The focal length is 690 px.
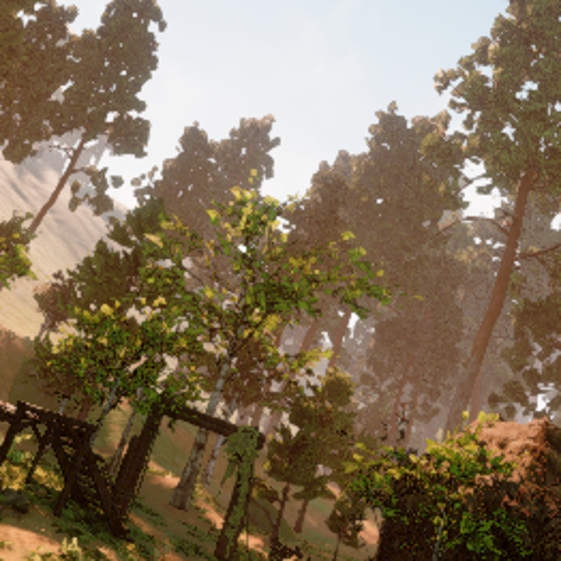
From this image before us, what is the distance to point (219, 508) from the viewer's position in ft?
115

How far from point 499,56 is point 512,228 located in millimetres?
15385

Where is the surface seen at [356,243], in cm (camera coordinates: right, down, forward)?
(708, -414, 6644)

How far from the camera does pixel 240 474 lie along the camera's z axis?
71.5ft

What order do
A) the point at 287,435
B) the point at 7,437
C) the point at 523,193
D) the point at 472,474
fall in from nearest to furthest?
the point at 7,437, the point at 472,474, the point at 287,435, the point at 523,193

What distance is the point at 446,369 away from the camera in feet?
223

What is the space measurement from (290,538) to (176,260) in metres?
14.7

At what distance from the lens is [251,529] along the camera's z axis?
109ft

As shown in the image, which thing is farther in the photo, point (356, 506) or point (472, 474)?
point (356, 506)

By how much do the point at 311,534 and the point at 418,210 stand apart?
35146 mm

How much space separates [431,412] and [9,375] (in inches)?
1625

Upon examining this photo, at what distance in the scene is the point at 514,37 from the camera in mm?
63932

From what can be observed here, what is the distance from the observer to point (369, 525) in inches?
2015

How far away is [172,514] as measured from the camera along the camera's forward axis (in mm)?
25826

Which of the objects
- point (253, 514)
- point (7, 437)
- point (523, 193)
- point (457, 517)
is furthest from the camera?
point (523, 193)

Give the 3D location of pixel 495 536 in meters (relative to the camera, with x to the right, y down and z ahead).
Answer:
(5.09, 5.92, 18.02)

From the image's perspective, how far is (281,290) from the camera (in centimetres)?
2619

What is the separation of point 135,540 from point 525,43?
57183 millimetres

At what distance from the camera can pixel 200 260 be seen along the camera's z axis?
72.0m

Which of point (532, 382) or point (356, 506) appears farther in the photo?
point (532, 382)

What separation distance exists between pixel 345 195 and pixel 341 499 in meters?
34.0

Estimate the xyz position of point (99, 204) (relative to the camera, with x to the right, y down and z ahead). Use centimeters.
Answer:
(-1538, -675, 5659)

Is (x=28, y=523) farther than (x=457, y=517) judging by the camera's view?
No
